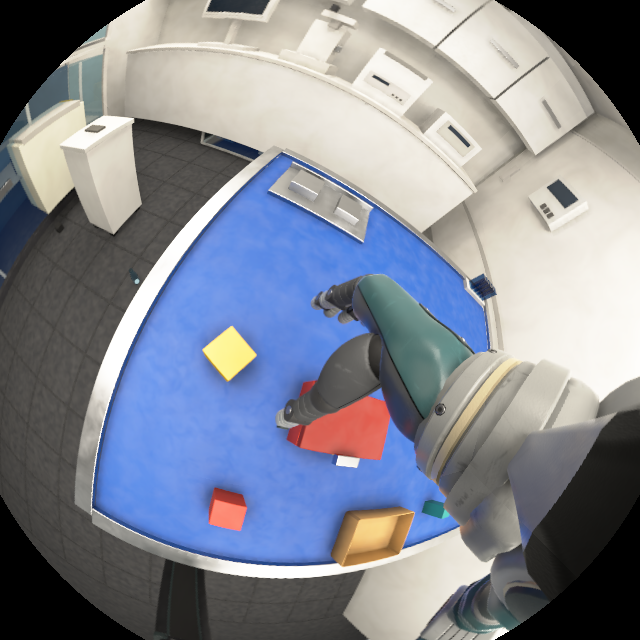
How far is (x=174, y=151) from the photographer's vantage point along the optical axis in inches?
53.60

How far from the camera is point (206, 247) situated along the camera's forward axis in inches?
14.94

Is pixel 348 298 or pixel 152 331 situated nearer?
pixel 348 298

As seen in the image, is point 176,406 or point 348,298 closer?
point 348,298

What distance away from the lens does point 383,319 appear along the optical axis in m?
0.100

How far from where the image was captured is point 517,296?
1050 millimetres

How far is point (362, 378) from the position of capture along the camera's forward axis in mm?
97

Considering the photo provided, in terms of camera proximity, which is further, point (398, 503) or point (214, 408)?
point (398, 503)

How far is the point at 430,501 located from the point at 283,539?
0.405m

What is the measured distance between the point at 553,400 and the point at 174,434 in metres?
0.400

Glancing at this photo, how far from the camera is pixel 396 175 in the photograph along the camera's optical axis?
58.48 inches

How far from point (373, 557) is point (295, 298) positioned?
61.1cm

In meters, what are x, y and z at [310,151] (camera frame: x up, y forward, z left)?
(1.427, 1.478, 0.080)

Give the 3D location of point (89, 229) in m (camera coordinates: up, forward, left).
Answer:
(0.663, 0.862, 1.690)

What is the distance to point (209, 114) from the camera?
1.175 m

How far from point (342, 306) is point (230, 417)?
267 mm

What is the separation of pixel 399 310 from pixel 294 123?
197.0cm

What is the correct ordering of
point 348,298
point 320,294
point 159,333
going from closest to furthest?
point 348,298
point 320,294
point 159,333

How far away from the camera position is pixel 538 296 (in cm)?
89.0

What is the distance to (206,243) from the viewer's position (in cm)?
38.2

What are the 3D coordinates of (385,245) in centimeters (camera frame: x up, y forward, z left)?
(22.9, 63.0, -20.2)

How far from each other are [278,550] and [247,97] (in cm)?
242.8

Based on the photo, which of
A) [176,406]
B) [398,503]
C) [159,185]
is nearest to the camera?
[176,406]
